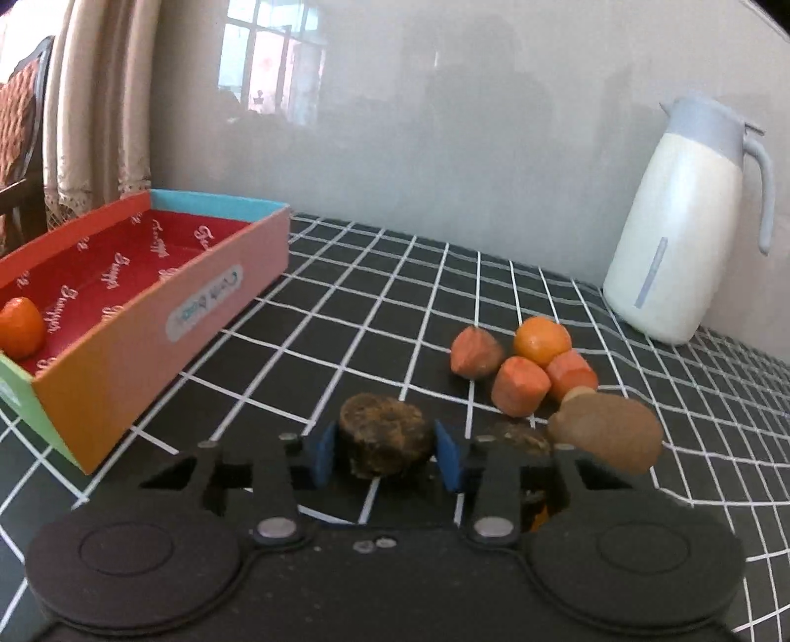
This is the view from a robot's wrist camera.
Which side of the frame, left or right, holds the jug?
Right.

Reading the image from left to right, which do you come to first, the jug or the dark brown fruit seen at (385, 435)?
The dark brown fruit.

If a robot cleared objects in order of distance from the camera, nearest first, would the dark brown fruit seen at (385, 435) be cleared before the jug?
Yes.

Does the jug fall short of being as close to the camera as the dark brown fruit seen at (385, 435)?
Yes.

